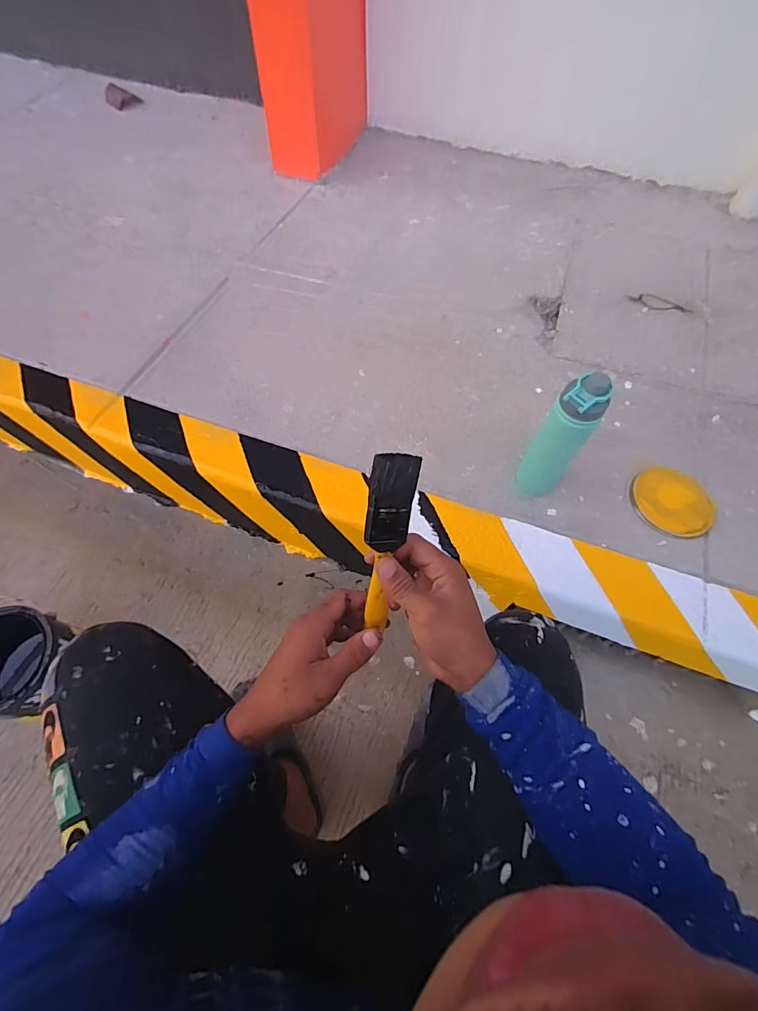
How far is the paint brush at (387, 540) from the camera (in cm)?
38.0
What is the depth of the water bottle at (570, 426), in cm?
74.7
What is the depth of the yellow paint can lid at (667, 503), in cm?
84.7
